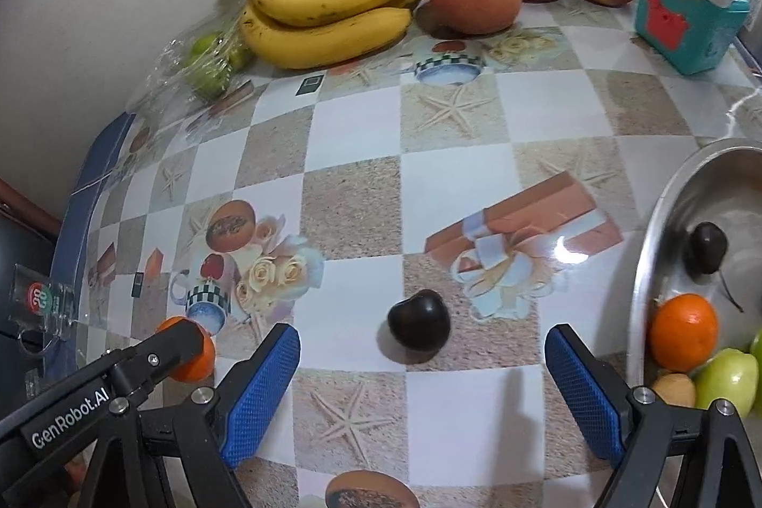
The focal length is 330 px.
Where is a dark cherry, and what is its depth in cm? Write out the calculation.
Position in the image: (420, 322)
Edges: (407, 298), (436, 351)
Apparent span = √((436 − 407)² + (351 − 298)²) = 60 px
Actual span ≈ 2.7 cm
Depth = focal length × actual span ÷ apparent span = 330 × 2.7 ÷ 60 = 14.9 cm
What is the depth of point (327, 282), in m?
0.175
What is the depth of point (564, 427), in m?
0.124
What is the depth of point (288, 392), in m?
0.157
